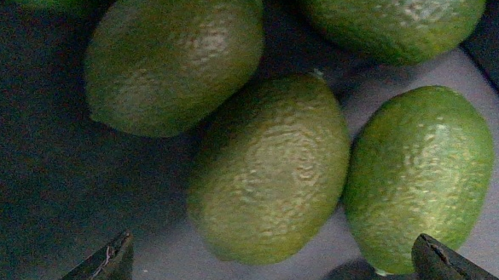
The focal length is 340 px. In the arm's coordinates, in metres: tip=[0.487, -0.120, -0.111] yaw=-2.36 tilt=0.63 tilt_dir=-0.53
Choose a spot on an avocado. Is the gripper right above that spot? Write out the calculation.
Avocado: at (269, 168)
Where the gripper would land: (280, 232)
Offset right in the picture ≈ -0.004 m
Offset up in the picture ≈ 0.025 m
Picture right, in the arm's axes = (cos(yaw), sin(yaw)) = (cos(-2.36), sin(-2.36)) = (-0.710, -0.704)
Picture up, in the arm's axes = (-sin(yaw), cos(yaw)) = (0.704, -0.710)
Move = offset right × picture right + offset up × picture up = -0.004 × (-0.710, -0.704) + 0.025 × (0.704, -0.710) = (0.020, -0.015) m
New position = tip + move = (0.487, -0.120) + (0.020, -0.015) = (0.507, -0.135) m
Distance to move = √(0.020² + (-0.015)²) = 0.025 m
Lined up (within 0.02 m)? 0.025 ≥ 0.02, so no
